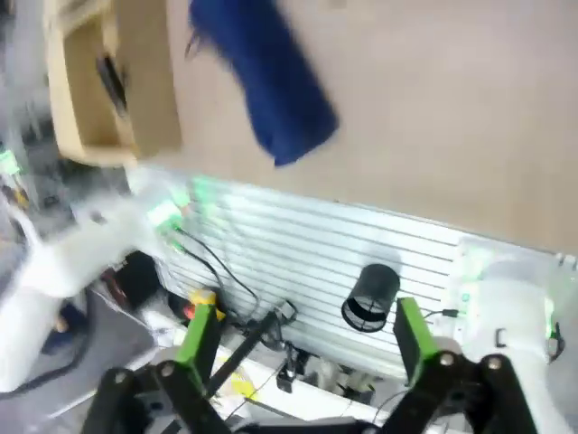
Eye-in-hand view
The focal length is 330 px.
1. What's the range from the camera to the pouch at (263,76) in centimeters? Leave out the unit.
27.6
2. I want to know how far the surface at (455,190) is from the camera. Measure in centimeters. Leave out the unit.
30.8
3. Tell me the distance from the viewpoint to the surface at (484,259). Measure in centimeters. Leave out the unit.
44.7
4. How long would a straight line from the surface at (89,366) to the surface at (455,190) be in centimeters? Leave out the unit.
367.2
5. Tell me which of the surface at (382,35) and the surface at (340,271) is more distant from the lens.
surface at (340,271)
